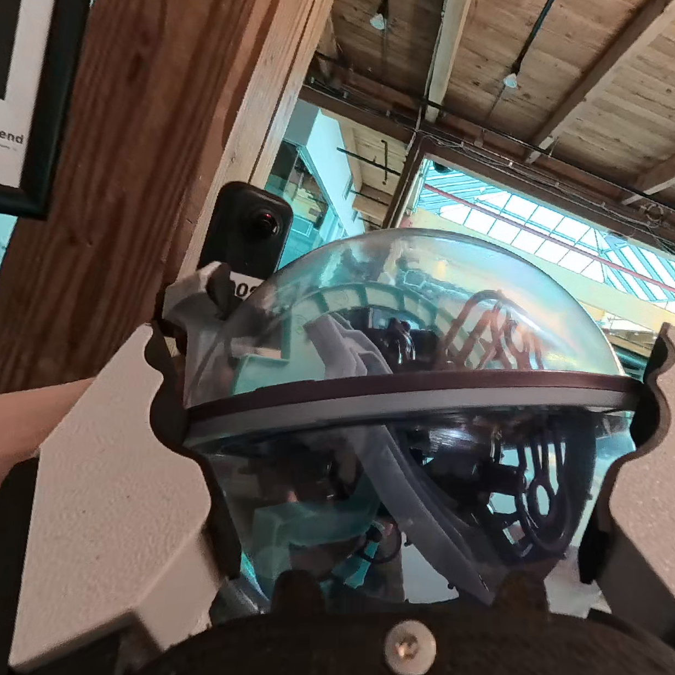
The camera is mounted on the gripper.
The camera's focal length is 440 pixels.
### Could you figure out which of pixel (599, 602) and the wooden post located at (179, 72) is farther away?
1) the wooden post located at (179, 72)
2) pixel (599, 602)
1) the wooden post located at (179, 72)

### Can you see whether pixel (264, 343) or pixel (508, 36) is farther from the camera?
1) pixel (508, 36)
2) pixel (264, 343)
1) pixel (508, 36)

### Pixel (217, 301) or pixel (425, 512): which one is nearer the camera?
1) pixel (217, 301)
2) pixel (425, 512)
2) pixel (425, 512)

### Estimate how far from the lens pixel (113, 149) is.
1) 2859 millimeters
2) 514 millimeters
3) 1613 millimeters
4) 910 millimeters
2) 514 millimeters

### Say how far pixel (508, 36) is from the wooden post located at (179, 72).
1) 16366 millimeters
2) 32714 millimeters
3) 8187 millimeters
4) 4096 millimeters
4) 4096 millimeters

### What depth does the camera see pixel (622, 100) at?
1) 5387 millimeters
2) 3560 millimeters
2) 3560 millimeters

